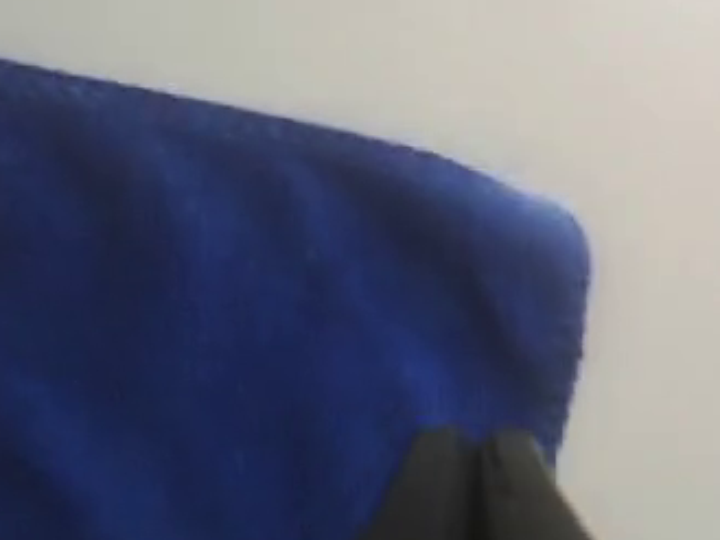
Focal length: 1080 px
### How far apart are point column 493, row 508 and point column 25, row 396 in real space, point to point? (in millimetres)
138 millimetres

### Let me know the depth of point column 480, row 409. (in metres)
0.226 metres

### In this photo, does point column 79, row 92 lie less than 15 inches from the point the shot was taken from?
Yes

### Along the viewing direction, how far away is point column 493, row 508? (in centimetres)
9.8 centimetres

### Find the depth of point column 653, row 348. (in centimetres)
23.3 centimetres

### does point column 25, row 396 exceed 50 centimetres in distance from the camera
No

